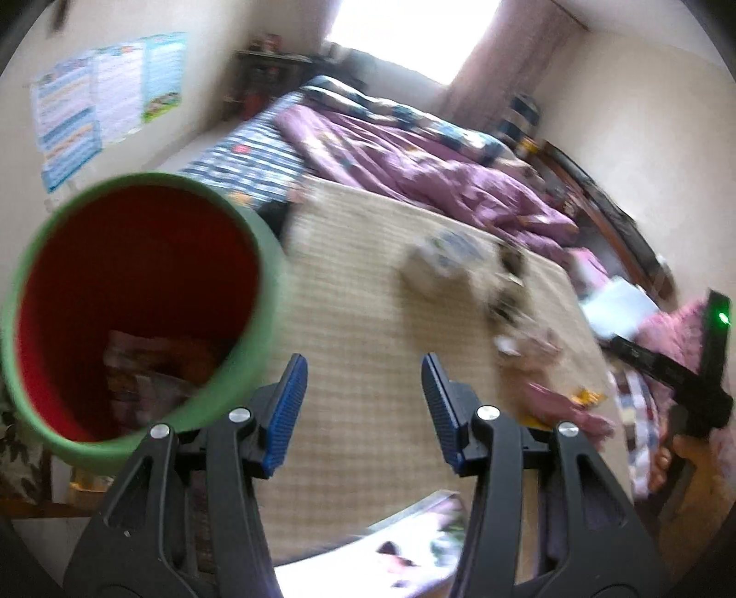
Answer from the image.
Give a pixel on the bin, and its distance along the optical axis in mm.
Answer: [265, 295], 165 mm
